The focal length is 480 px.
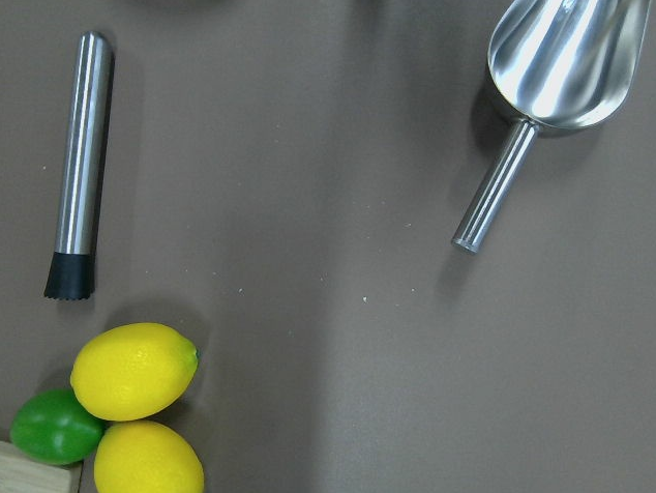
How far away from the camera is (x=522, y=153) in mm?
311

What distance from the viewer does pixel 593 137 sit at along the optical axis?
1.155ft

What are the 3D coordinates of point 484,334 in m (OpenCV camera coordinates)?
(0.118, 0.066, 0.360)

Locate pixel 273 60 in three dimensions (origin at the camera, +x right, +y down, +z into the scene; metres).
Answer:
(-0.042, -0.145, 0.372)

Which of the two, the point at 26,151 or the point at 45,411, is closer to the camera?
the point at 45,411

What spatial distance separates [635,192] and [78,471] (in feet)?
1.565

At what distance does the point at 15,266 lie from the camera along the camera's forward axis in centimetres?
39.1

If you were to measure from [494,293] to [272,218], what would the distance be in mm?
178

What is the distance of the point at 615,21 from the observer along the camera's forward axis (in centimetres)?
33.2

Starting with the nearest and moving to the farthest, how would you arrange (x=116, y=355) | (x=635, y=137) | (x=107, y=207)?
1. (x=116, y=355)
2. (x=635, y=137)
3. (x=107, y=207)

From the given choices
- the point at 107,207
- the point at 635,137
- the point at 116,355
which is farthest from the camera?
the point at 107,207

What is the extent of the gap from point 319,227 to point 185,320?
5.08 inches

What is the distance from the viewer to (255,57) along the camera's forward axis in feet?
1.226

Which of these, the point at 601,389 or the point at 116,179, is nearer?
the point at 601,389

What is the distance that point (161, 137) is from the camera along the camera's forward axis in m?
0.380

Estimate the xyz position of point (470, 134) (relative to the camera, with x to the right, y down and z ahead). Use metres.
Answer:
(0.107, -0.085, 0.360)

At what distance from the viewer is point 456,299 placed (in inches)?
14.24

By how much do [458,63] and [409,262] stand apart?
15.5 centimetres

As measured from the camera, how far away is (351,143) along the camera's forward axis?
0.367m

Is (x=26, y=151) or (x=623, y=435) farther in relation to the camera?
(x=26, y=151)

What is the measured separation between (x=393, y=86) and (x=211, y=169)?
0.508ft

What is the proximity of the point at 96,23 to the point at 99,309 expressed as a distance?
0.230 meters

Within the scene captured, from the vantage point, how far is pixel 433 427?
1.194 ft
